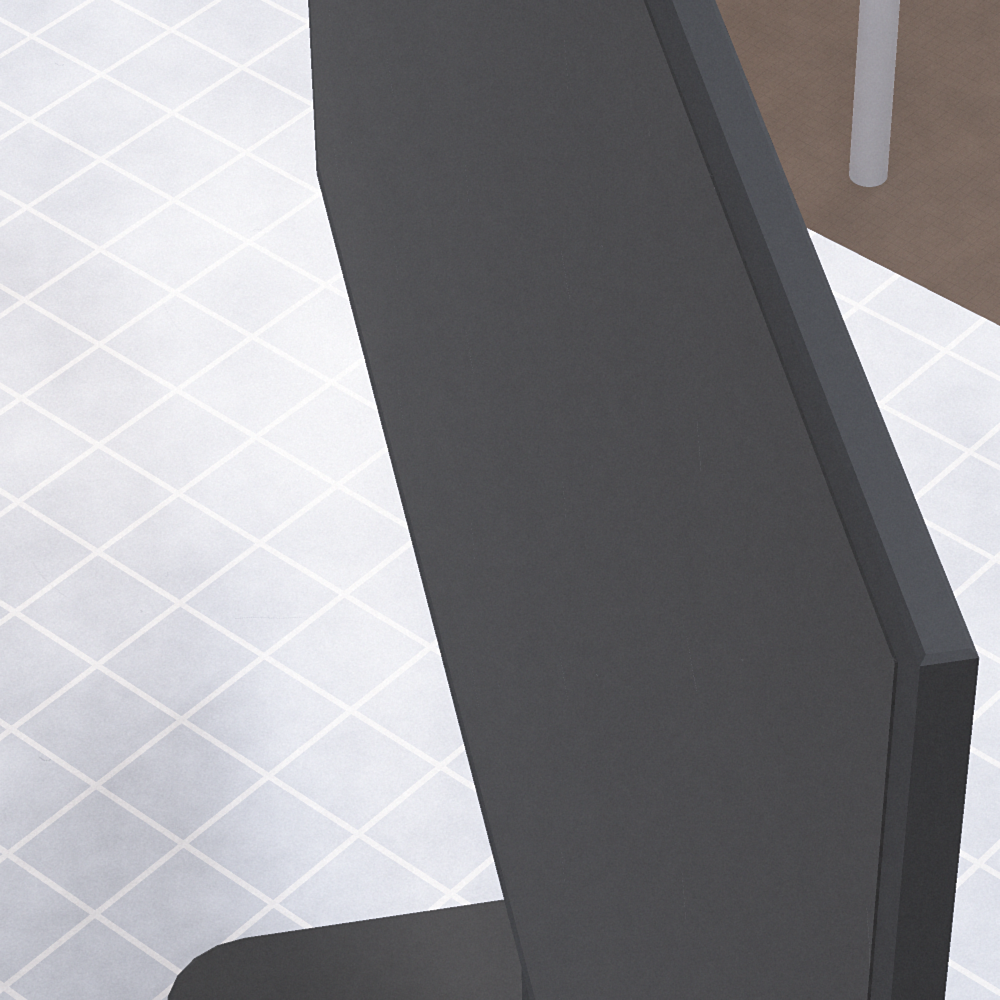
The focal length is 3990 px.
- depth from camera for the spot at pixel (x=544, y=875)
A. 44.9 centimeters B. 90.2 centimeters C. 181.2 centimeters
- B
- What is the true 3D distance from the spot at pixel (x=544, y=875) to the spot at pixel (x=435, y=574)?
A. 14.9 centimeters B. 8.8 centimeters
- A
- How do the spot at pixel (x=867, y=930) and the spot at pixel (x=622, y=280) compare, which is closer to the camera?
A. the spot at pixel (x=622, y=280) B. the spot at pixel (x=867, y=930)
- B
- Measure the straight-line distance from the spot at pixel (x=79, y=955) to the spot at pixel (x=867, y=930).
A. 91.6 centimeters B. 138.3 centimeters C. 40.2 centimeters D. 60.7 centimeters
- D
